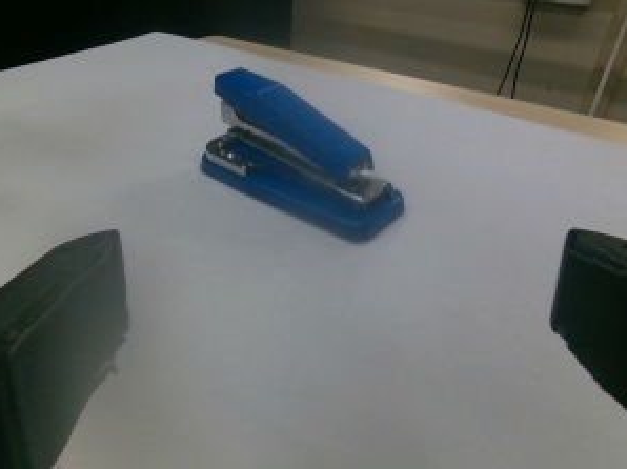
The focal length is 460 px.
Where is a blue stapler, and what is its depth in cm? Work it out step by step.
Location: (287, 158)
Endpoints: (281, 206), (322, 114)
Size in the image = sqrt((322 - 281)^2 + (206 - 114)^2) = 101 px
True size ≈ 5.7 cm
Depth = focal length * true size / size in the image = 460 * 5.7 / 101 = 26.0 cm
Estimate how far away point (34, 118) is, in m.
0.381
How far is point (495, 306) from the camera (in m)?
0.203
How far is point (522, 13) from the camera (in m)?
1.263
